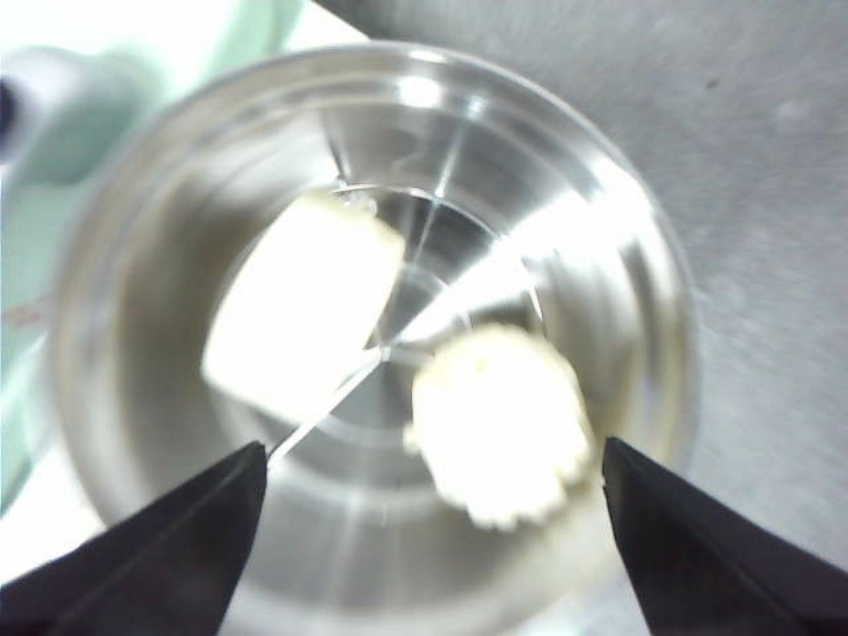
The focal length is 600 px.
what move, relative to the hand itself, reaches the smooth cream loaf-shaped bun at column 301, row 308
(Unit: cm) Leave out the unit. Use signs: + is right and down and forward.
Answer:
-3.5, -1.9, 3.9
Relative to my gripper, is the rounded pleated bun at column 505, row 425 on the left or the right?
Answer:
right
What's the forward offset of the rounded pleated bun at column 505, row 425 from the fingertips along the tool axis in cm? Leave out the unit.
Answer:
4.0
